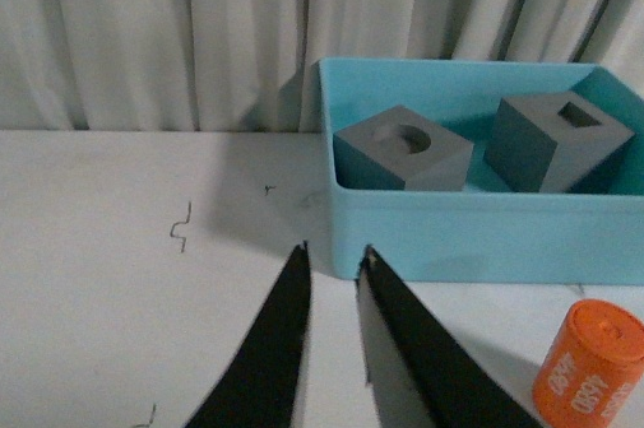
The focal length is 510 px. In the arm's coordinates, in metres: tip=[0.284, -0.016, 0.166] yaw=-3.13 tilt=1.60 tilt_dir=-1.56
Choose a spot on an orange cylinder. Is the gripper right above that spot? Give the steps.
Orange cylinder: pixel (602, 350)
Where the gripper would land: below the picture
Error right in the picture ≈ 0.182 m
Error up in the picture ≈ 0.114 m
Picture right, in the arm's axes = (cos(yaw), sin(yaw)) = (cos(-3.13), sin(-3.13)) = (-1.000, -0.012)
Picture up, in the arm's axes = (-sin(yaw), cos(yaw)) = (0.012, -1.000)
Move = error right × picture right + error up × picture up = 0.182 × (-1.000, -0.012) + 0.114 × (0.012, -1.000) = (-0.181, -0.116) m
Target = tip + move = (0.284, -0.016) + (-0.181, -0.116) = (0.103, -0.132) m
Length of the move = √((-0.181)² + (-0.116)²) = 0.215 m
Lined up (within 0.02 m)? 0.215 ≥ 0.02, so no
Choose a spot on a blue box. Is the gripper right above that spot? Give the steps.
Blue box: pixel (480, 233)
Where the gripper would land: below the picture
Error right in the picture ≈ 0.157 m
Error up in the picture ≈ 0.231 m
Picture right, in the arm's axes = (cos(yaw), sin(yaw)) = (cos(-3.13), sin(-3.13)) = (-1.000, -0.012)
Picture up, in the arm's axes = (-sin(yaw), cos(yaw)) = (0.012, -1.000)
Move = error right × picture right + error up × picture up = 0.157 × (-1.000, -0.012) + 0.231 × (0.012, -1.000) = (-0.154, -0.233) m
Target = tip + move = (0.284, -0.016) + (-0.154, -0.233) = (0.130, -0.249) m
Length of the move = √((-0.154)² + (-0.233)²) = 0.279 m
Lined up (within 0.02 m)? 0.279 ≥ 0.02, so no
